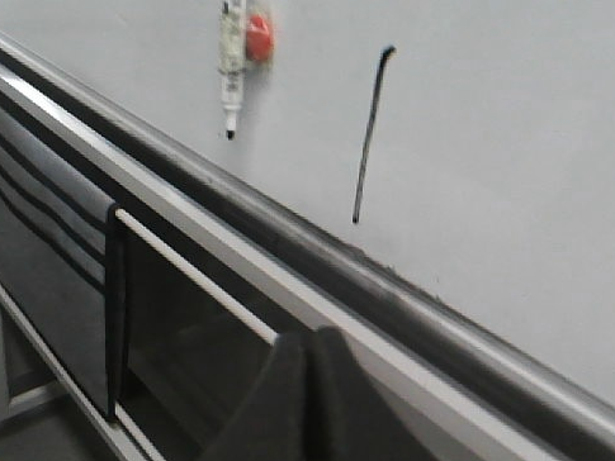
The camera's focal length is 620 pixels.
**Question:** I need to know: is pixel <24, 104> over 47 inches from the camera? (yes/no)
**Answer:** no

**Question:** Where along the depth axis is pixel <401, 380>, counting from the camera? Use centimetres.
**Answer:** Estimated at 36.6 centimetres.

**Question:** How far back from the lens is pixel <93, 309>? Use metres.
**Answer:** It's 0.706 metres away.

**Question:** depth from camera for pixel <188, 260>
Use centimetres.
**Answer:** 54.0 centimetres, roughly.

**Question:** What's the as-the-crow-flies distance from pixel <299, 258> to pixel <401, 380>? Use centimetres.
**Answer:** About 10.4 centimetres.

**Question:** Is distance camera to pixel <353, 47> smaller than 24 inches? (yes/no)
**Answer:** yes

